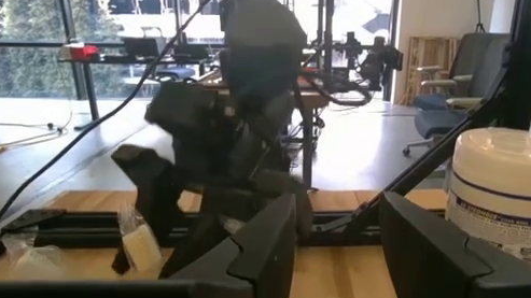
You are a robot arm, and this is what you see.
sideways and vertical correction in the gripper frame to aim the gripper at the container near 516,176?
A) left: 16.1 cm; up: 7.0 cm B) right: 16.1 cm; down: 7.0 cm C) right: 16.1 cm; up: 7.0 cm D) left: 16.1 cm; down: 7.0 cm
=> B
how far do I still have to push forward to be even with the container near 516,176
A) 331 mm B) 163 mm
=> B
